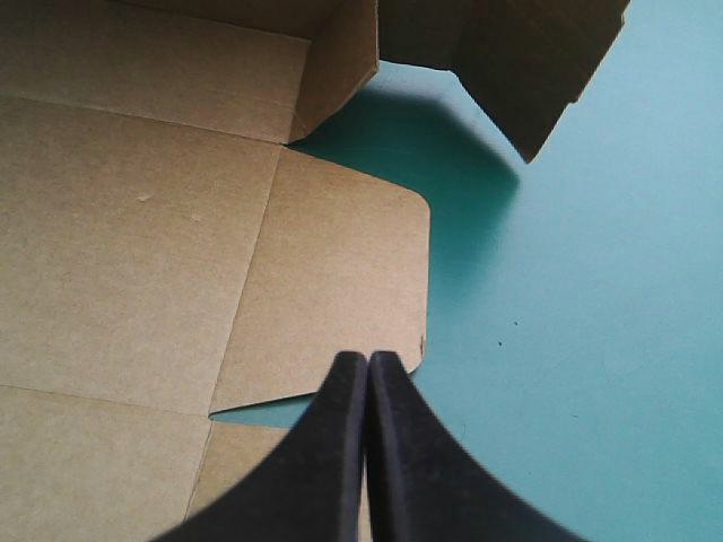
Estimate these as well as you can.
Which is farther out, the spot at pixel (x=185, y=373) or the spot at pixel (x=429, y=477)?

The spot at pixel (x=185, y=373)

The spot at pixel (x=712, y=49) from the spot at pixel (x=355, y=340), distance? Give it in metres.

0.460 metres

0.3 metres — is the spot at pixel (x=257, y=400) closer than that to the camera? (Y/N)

Y

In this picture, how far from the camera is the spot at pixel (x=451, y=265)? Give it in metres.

0.317 metres

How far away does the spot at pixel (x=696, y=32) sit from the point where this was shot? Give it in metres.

0.528 metres

